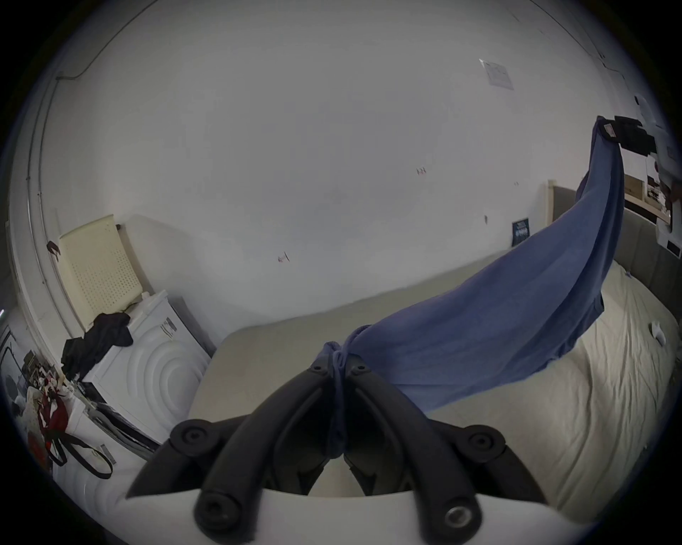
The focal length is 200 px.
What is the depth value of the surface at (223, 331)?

36.8 in

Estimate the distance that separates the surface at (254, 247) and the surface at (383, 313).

22.8 in

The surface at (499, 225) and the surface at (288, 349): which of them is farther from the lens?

The surface at (499, 225)

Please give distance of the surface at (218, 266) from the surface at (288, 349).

18.8 in

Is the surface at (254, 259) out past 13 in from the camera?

Yes

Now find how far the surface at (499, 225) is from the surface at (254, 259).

47.6 in

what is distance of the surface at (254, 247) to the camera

30.5 in

